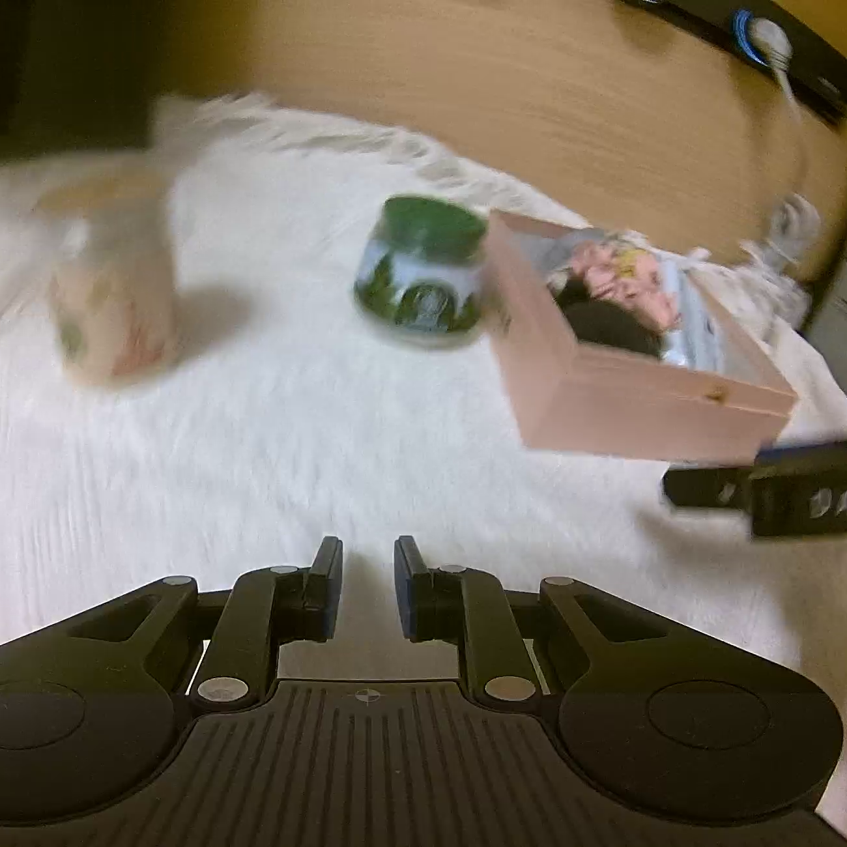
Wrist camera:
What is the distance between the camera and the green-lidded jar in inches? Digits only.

10.5

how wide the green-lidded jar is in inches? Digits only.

2.9

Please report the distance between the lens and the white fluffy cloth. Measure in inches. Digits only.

8.6

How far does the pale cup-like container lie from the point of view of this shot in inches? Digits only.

8.0

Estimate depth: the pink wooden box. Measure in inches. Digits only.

8.9

